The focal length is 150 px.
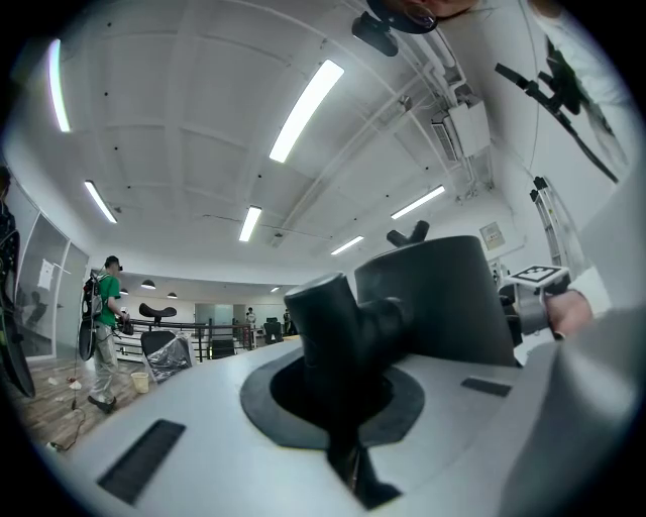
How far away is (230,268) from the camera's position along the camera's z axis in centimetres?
405.6

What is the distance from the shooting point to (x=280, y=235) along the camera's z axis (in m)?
3.396

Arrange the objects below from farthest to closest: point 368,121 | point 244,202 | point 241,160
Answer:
point 244,202, point 241,160, point 368,121

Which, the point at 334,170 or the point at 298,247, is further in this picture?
the point at 298,247

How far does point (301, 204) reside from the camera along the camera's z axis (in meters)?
3.416

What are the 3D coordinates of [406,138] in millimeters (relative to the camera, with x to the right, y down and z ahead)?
(1449, -2143, 2085)

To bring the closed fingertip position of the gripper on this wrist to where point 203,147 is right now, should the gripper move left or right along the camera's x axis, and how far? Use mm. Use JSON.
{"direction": "left", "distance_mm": 2167}

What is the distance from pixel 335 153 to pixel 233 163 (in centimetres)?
193.7

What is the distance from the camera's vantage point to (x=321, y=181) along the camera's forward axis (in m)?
2.971

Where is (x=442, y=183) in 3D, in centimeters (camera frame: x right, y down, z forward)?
(265.0, -171.5, 269.9)

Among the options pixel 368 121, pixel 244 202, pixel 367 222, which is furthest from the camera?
pixel 367 222

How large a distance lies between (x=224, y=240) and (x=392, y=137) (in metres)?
4.925

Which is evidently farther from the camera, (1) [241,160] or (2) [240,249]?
(2) [240,249]

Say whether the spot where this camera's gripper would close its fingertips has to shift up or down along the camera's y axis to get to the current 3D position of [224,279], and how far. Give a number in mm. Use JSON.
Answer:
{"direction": "down", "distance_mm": 504}

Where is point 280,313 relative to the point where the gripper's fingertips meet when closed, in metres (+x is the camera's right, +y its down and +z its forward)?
(-1.967, 2.341, 6.275)

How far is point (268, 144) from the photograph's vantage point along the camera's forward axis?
2.198m

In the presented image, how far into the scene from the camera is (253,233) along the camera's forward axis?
4.317 metres

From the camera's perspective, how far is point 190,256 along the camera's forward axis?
3432 mm

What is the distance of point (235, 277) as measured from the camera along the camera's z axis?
406.1 centimetres

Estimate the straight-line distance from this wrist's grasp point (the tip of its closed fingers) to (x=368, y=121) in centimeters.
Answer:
273.1

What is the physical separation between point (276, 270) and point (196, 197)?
3.106m

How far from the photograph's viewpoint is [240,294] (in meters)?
5.880

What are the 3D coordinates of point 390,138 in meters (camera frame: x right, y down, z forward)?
(1.124, -2.071, 2.085)

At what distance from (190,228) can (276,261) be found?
2.836 metres

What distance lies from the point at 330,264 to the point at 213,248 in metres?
4.312

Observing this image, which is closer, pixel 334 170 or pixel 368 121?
pixel 368 121

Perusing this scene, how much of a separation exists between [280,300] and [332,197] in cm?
501.0
